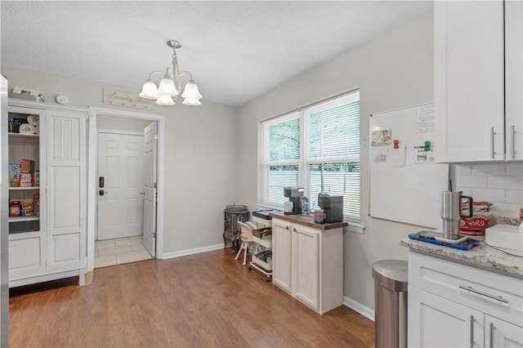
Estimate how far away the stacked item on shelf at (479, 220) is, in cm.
156.1
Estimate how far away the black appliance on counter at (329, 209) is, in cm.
243.6
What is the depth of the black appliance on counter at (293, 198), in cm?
299.4
